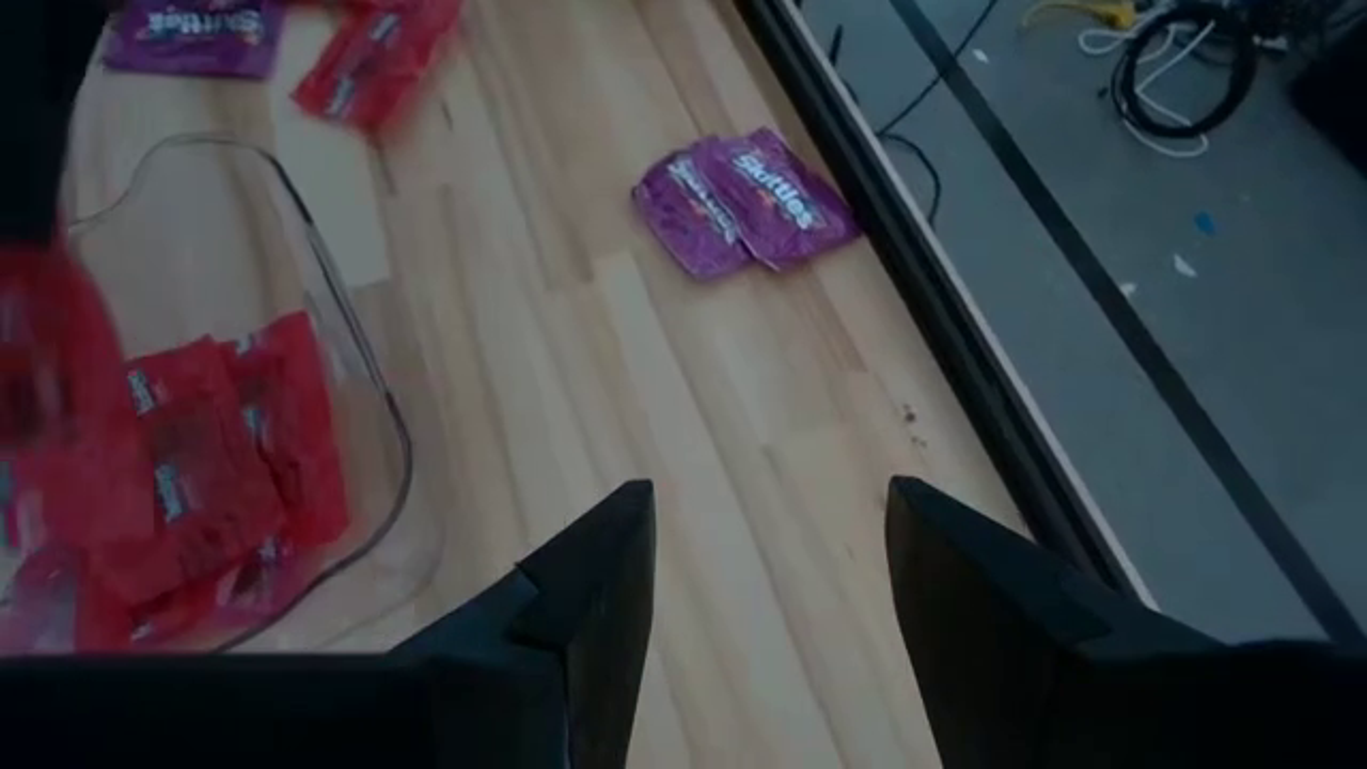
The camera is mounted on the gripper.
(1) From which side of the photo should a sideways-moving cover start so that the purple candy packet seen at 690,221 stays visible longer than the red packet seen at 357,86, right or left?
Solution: Left
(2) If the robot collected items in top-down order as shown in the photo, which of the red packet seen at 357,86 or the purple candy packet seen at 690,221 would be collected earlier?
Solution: The red packet
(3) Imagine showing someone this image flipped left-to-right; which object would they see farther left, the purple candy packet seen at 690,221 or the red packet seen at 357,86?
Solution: The purple candy packet
